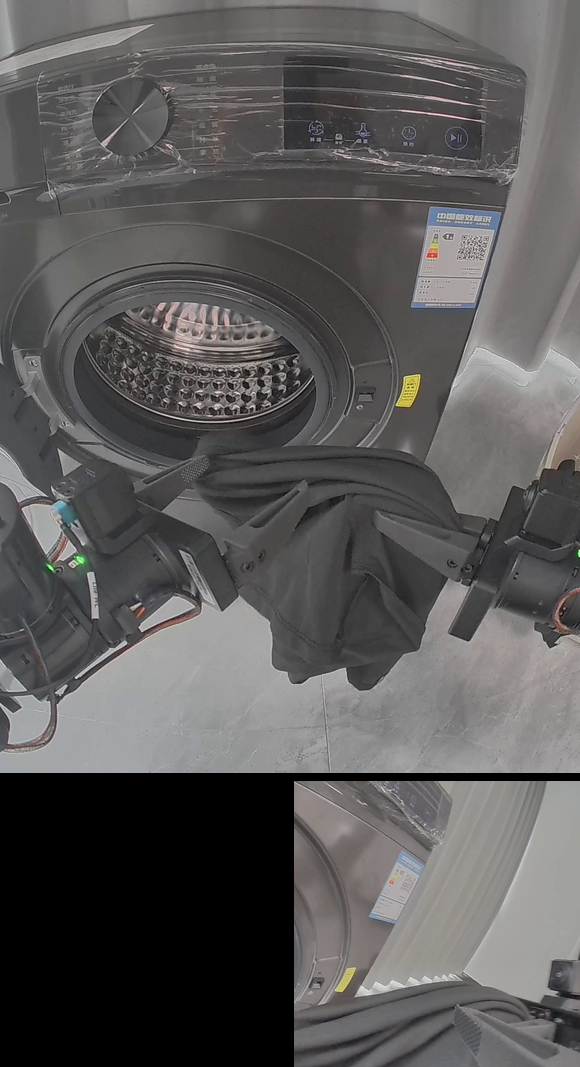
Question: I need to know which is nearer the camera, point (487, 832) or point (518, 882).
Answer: Point (487, 832)

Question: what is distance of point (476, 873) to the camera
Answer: 158 centimeters

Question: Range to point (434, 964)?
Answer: 182 centimeters

